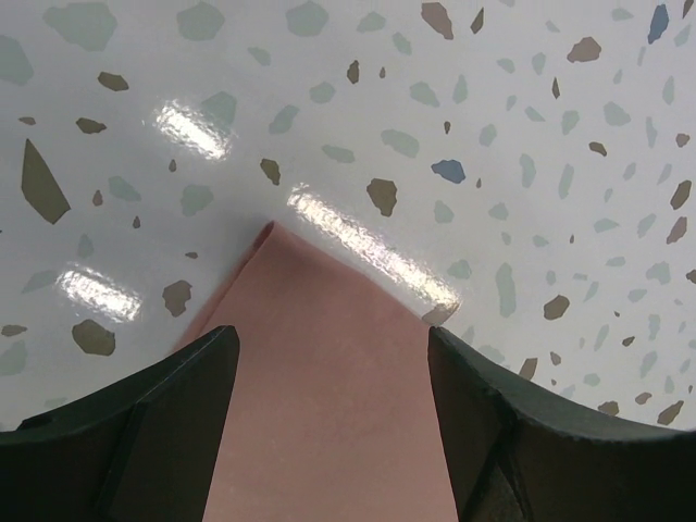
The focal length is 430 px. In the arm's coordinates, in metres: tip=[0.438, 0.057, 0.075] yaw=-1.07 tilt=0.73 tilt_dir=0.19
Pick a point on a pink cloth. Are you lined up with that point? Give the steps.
Pink cloth: pixel (332, 435)
Spot straight below the gripper: (302, 294)
Offset right in the picture ≈ 0.015 m
Offset up in the picture ≈ -0.079 m
Picture right, in the arm's axes = (cos(yaw), sin(yaw)) = (cos(-1.07), sin(-1.07)) = (0.480, -0.877)
Picture up, in the arm's axes = (-sin(yaw), cos(yaw)) = (0.877, 0.480)
Move = offset right * picture right + offset up * picture up = 0.015 * (0.480, -0.877) + (-0.079) * (0.877, 0.480) = (-0.062, -0.051) m
Goal = tip + move = (0.438, 0.057) + (-0.062, -0.051) = (0.376, 0.006) m
Length of the move = sqrt((-0.062)^2 + (-0.051)^2) = 0.080 m
Lined up (within 0.02 m)? 0.080 >= 0.02, so no
